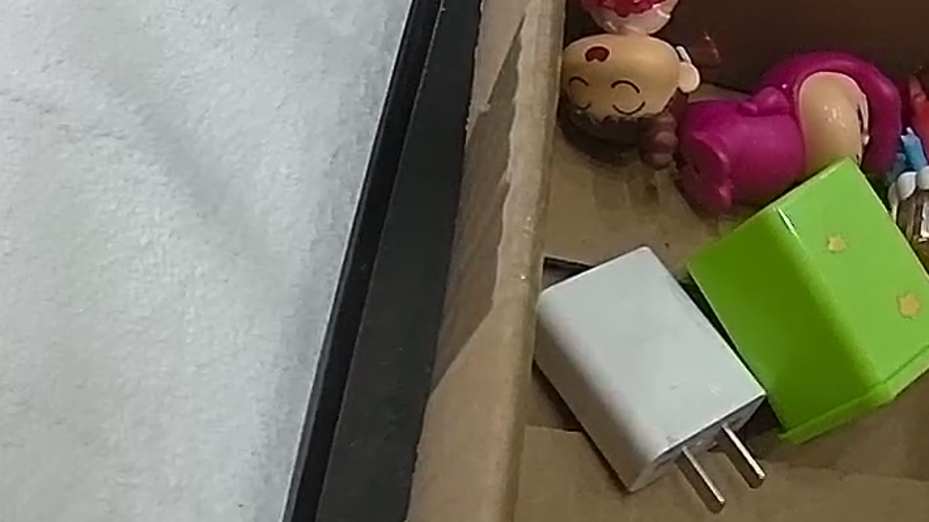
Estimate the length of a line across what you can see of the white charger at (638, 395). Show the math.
Real span ≈ 3.6 cm
Edges: (586, 433), (722, 336)
Span in pixels = √((722 − 586)² + (433 − 336)²) = 167 px
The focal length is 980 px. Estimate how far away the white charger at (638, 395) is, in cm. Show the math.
Depth = focal length × real span / span in pixels = 980 × 3.6 / 167 = 21.1 cm
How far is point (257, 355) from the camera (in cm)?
22.2
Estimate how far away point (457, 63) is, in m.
0.255
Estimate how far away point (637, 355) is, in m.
0.201
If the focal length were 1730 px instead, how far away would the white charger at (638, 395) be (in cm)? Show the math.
Depth = focal length × real span / span in pixels = 1730 × 3.6 / 167 = 37.3 cm
